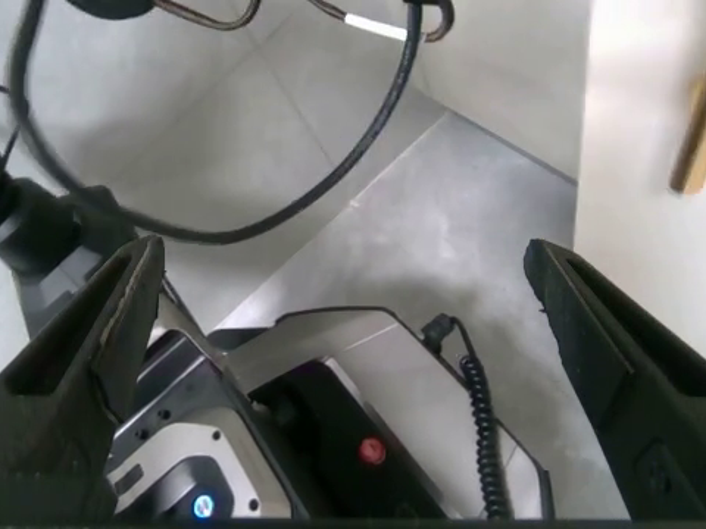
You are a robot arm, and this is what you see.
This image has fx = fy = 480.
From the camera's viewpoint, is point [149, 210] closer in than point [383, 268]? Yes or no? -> Yes
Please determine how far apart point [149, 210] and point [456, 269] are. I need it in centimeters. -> 51.0
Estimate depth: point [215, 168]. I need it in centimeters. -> 74.1
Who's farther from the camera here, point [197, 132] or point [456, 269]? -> point [456, 269]
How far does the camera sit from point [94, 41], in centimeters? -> 53.5
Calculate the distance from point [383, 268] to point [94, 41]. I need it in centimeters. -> 56.7
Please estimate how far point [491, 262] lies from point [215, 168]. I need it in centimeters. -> 47.3
